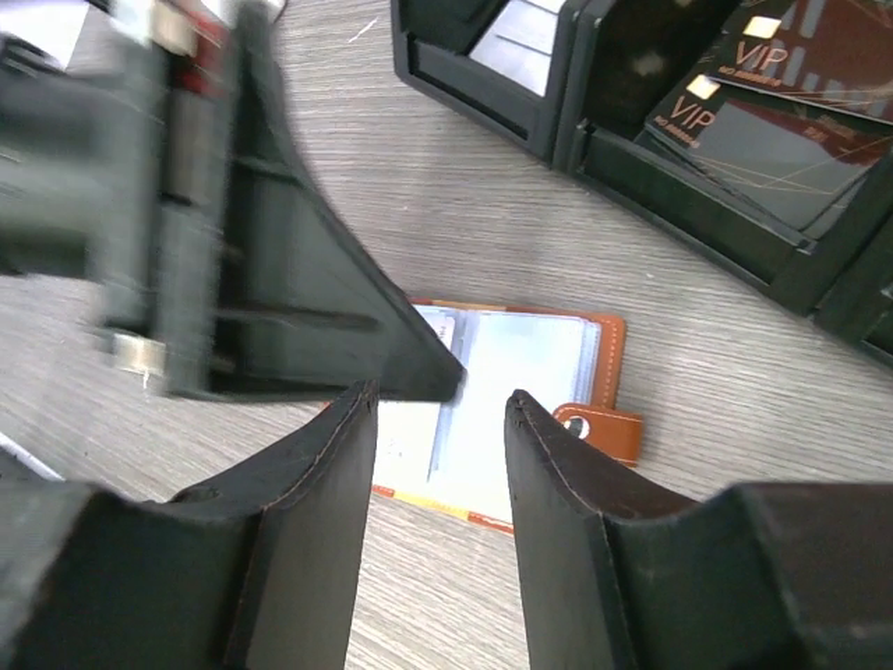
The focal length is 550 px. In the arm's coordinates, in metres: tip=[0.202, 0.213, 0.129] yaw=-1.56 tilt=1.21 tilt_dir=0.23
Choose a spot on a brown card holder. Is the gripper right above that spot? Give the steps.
Brown card holder: at (609, 429)
Spot straight below the gripper: (570, 435)
Gap right in the picture ≈ 0.022 m
Gap up in the picture ≈ 0.000 m
Picture right, in the arm's axes = (cos(yaw), sin(yaw)) = (cos(-1.56), sin(-1.56)) = (0.011, -1.000)
Picture up, in the arm's axes = (-sin(yaw), cos(yaw)) = (1.000, 0.011)
Move = gap right × picture right + gap up × picture up = 0.022 × (0.011, -1.000) + 0.000 × (1.000, 0.011) = (0.000, -0.022) m
Target = tip + move = (0.202, 0.213) + (0.000, -0.022) = (0.202, 0.191) m
Length of the move = √(0.000² + (-0.022)²) = 0.022 m
Lined up (within 0.02 m)? 0.022 ≥ 0.02, so no
